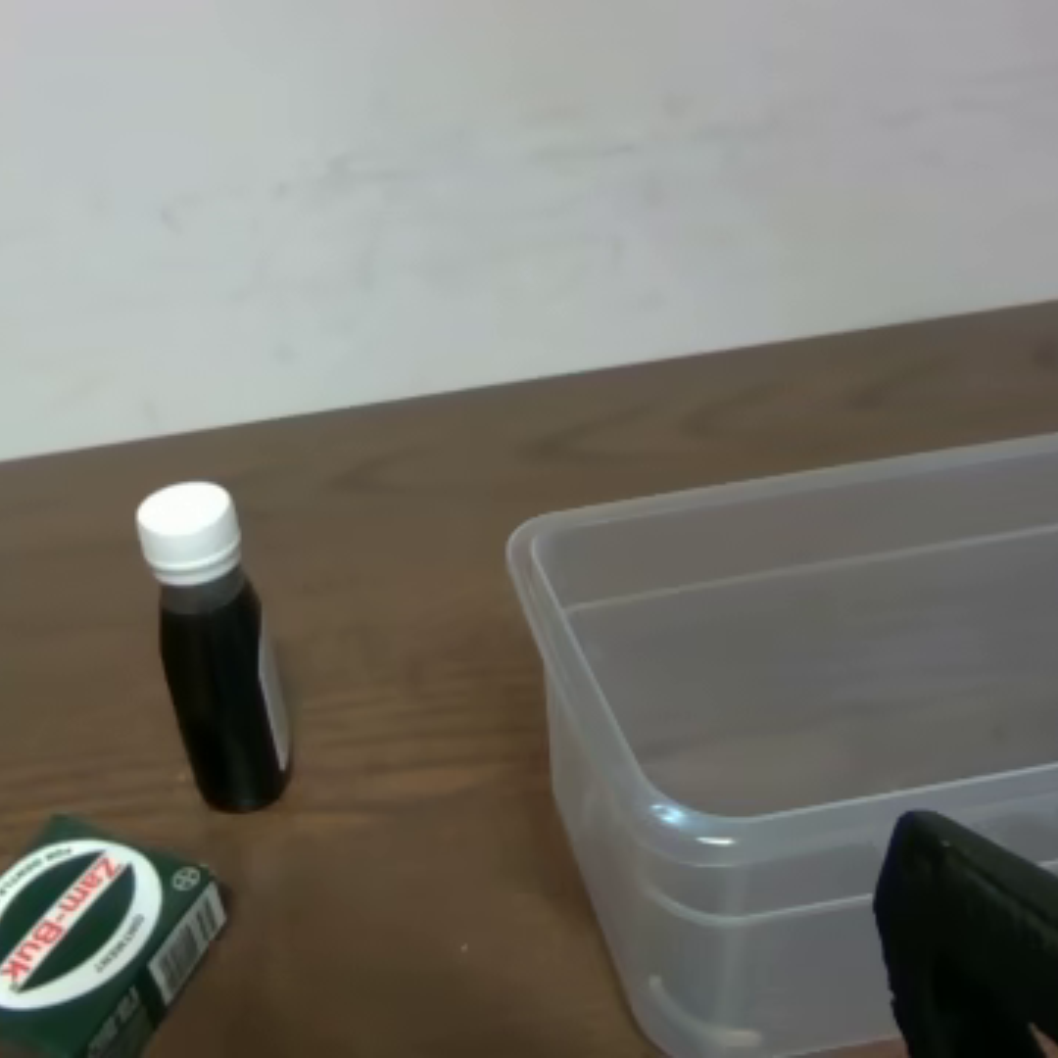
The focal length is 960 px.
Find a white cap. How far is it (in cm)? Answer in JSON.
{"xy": [183, 515], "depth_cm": 29.8}
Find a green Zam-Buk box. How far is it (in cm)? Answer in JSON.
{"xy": [107, 915], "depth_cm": 27.9}
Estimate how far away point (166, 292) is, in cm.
57.3
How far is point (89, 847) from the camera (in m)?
0.299
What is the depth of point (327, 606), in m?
0.445
